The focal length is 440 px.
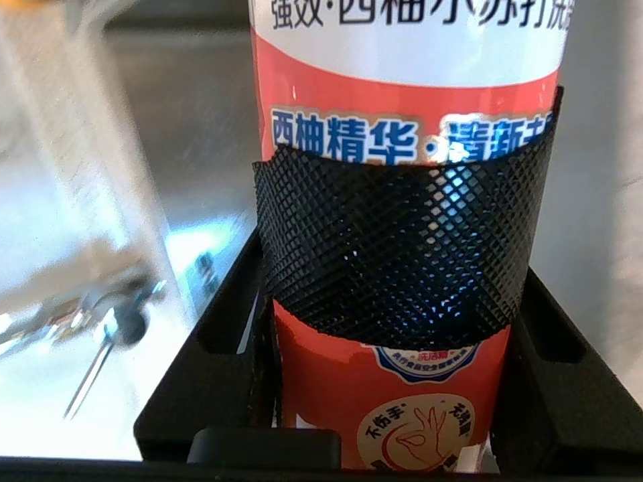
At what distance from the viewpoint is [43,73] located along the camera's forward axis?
0.432 meters

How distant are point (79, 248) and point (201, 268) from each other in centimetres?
14.1

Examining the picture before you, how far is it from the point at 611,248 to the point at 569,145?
89 mm

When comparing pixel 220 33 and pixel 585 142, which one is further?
pixel 220 33

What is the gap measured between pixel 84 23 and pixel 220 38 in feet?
0.407

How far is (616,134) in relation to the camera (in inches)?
12.08

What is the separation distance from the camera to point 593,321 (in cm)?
36.7

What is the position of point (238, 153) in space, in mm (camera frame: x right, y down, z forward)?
(-91, -95, 478)

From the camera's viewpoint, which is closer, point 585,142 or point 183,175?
point 585,142

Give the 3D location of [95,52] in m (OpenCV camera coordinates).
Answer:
(-0.194, -0.162, 0.375)

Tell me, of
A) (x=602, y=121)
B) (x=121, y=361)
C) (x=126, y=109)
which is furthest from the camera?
(x=121, y=361)

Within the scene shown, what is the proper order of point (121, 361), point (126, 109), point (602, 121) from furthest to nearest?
point (121, 361) → point (126, 109) → point (602, 121)

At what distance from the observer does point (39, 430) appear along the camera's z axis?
1.587 ft

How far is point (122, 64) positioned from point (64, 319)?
246 millimetres

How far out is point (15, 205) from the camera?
1.447ft

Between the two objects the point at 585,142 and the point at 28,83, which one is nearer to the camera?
the point at 585,142

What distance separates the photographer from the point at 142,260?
1.567 ft

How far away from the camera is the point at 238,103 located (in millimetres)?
467

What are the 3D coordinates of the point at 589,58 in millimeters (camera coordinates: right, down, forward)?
(189, -129, 300)

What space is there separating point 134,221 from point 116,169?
5.7 cm

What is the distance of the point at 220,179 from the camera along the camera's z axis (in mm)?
470

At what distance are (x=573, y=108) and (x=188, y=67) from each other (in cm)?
34.4

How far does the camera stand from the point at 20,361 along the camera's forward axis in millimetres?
462
